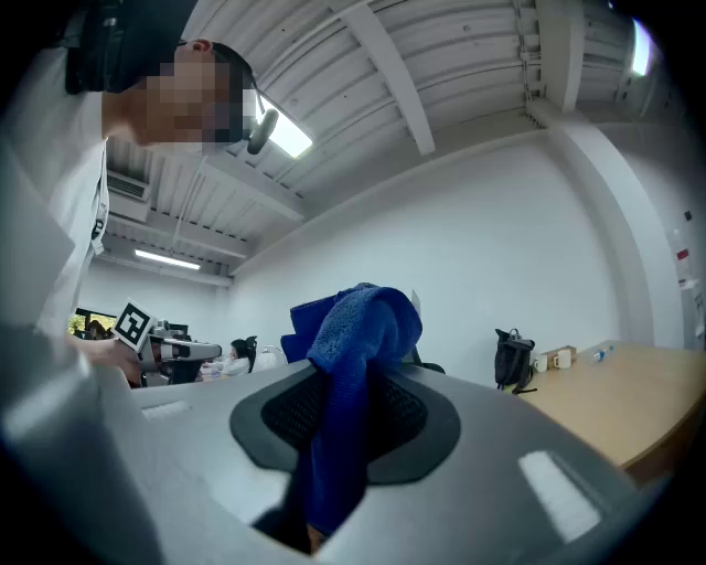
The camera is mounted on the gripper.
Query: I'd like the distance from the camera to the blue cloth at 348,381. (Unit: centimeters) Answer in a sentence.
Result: The estimated depth of the blue cloth at 348,381 from the camera is 9.0 centimeters.
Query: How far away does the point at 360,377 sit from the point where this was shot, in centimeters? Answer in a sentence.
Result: Seen from the camera, the point at 360,377 lies at a depth of 9.3 centimeters.
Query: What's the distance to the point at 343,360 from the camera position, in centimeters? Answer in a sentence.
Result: Measured from the camera, the point at 343,360 is 9.2 centimeters away.
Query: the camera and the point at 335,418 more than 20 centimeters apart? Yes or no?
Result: no
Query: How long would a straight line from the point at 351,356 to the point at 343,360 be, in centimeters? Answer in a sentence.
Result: The Euclidean distance from the point at 351,356 to the point at 343,360 measures 0.5 centimeters.
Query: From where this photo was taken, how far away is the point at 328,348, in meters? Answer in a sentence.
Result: Along the camera's viewing axis, the point at 328,348 is 0.095 meters out.
